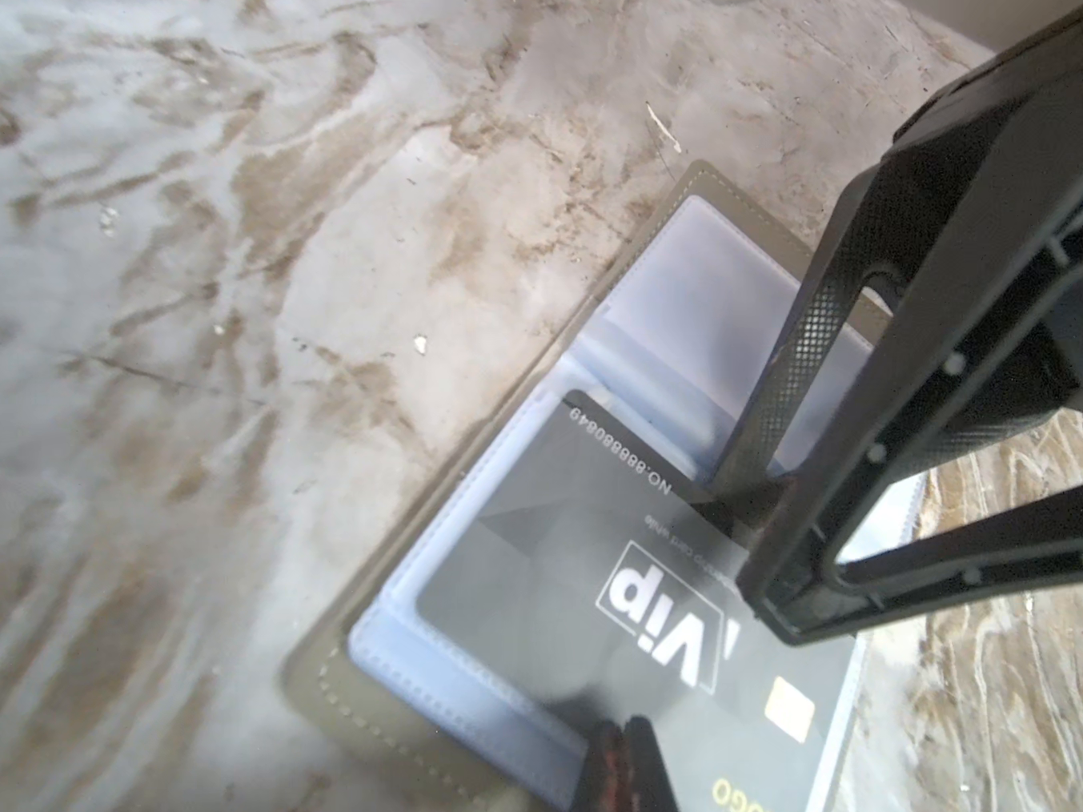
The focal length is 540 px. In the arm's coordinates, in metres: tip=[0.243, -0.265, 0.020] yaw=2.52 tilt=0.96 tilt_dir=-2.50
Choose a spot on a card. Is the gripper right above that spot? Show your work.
Card: at (553, 576)
Going straight down, the gripper lands at: (601, 745)
Offset right in the picture ≈ -0.014 m
Offset up in the picture ≈ 0.027 m
Picture right, in the arm's axes = (cos(yaw), sin(yaw)) = (cos(2.52), sin(2.52)) = (-0.813, 0.582)
Picture up, in the arm's axes = (-sin(yaw), cos(yaw)) = (-0.582, -0.813)
Move = offset right · picture right + offset up · picture up = -0.014 · (-0.813, 0.582) + 0.027 · (-0.582, -0.813) = (-0.004, -0.030) m
Target = tip + move = (0.243, -0.265) + (-0.004, -0.030) = (0.239, -0.295) m
Distance to move = √((-0.004)² + (-0.030)²) = 0.030 m
Lined up (within 0.02 m)? 0.030 ≥ 0.02, so no
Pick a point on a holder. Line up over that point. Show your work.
Holder: at (327, 674)
Going straight down, the gripper lands at: (601, 745)
Offset right in the picture ≈ -0.049 m
Offset up in the picture ≈ 0.010 m
Picture right, in the arm's axes = (cos(yaw), sin(yaw)) = (cos(2.52), sin(2.52)) = (-0.813, 0.582)
Picture up, in the arm's axes = (-sin(yaw), cos(yaw)) = (-0.582, -0.813)
Move = offset right · picture right + offset up · picture up = -0.049 · (-0.813, 0.582) + 0.010 · (-0.582, -0.813) = (0.034, -0.037) m
Target = tip + move = (0.243, -0.265) + (0.034, -0.037) = (0.277, -0.302) m
Distance to move = √(0.034² + (-0.037)²) = 0.050 m
Already lined up (within 0.02 m)? 0.050 ≥ 0.02, so no
